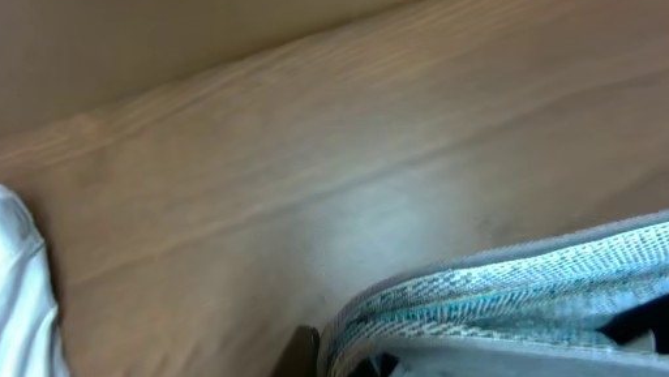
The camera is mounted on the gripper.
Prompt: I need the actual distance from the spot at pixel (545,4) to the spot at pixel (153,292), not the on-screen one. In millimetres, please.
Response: I'd say 494 millimetres.

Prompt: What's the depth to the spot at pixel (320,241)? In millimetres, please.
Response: I'd say 390 millimetres.

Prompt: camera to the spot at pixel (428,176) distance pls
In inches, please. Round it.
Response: Its depth is about 16 inches.

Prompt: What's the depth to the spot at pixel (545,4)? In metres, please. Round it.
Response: Approximately 0.46 metres.

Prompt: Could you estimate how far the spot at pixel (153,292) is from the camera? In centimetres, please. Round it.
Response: Depth: 38 centimetres.

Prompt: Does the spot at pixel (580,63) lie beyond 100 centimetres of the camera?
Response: No

